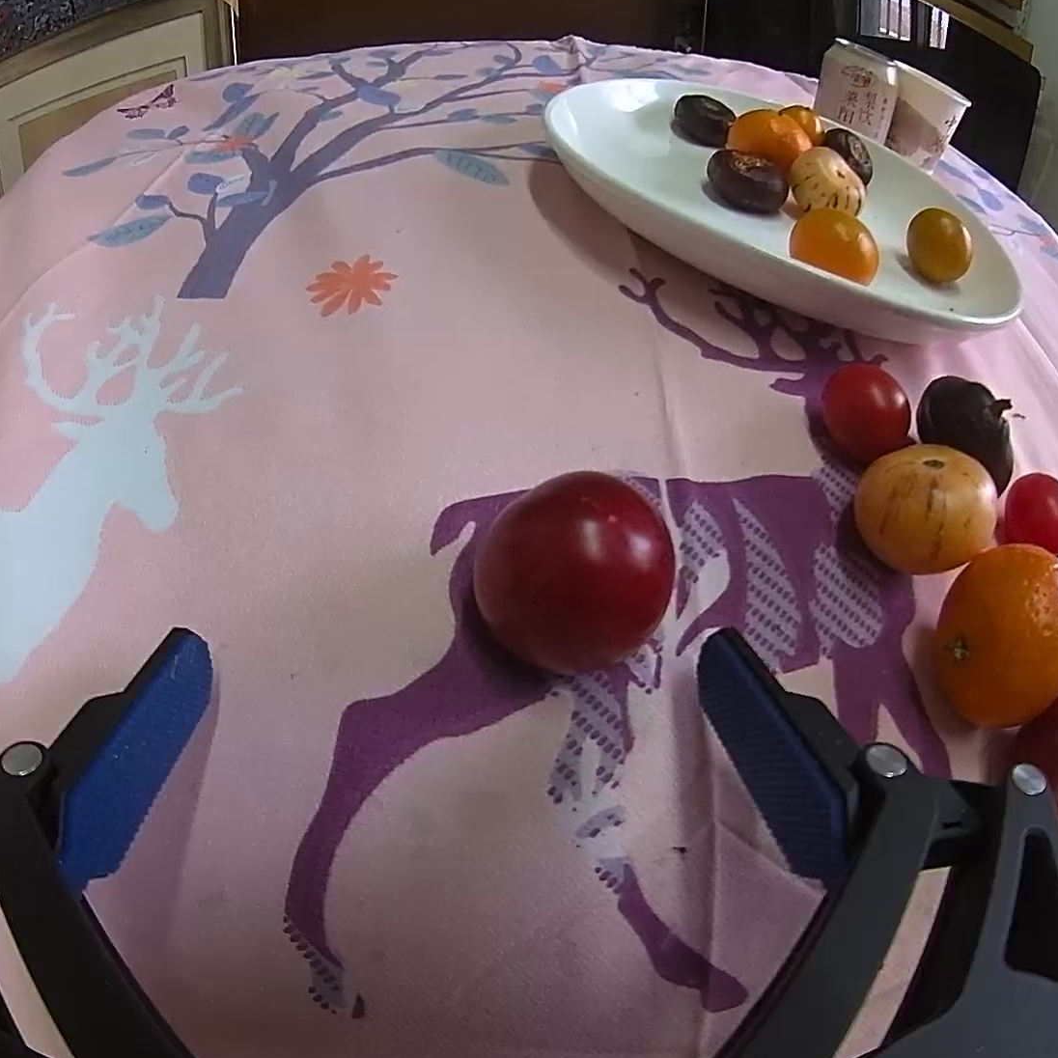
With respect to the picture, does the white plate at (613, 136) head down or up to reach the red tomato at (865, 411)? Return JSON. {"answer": "down"}
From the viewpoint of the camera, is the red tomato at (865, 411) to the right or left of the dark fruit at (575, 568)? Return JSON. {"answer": "right"}
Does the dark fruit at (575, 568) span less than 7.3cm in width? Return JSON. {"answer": true}
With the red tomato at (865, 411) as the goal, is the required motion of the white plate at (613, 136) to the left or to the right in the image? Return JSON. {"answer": "right"}
